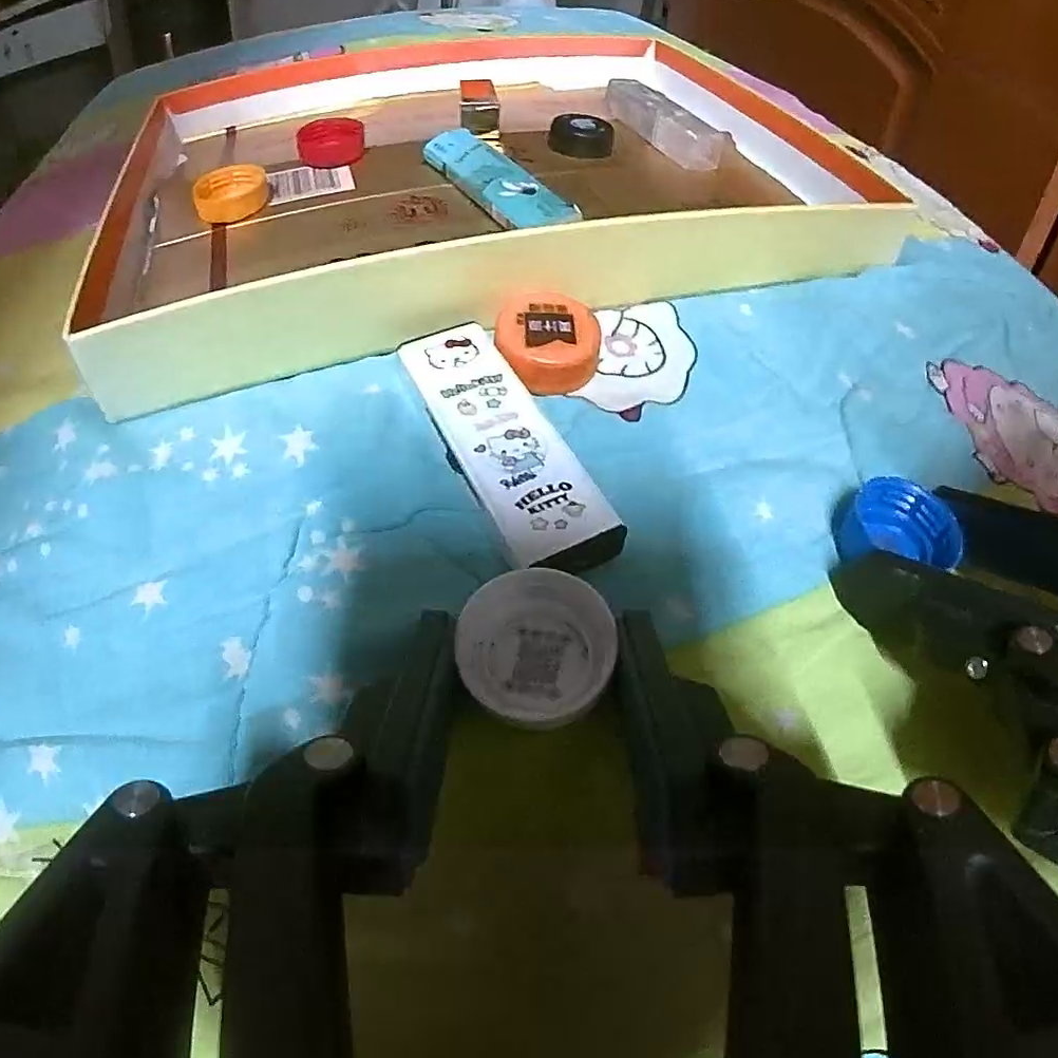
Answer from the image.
From this photo, how wide is the orange cap at 548,337? Round it. 3 centimetres wide.
Confirm or deny: the white cap at 536,637 is wider than 5.7 centimetres. Nope.
Distance from the orange cap at 548,337 to the white cap at 536,637? Round it. About 9 centimetres.
Depth comparison between the orange cap at 548,337 and the colourful cartoon sheep cloth at 68,603: which is farther? I'd go with the orange cap.
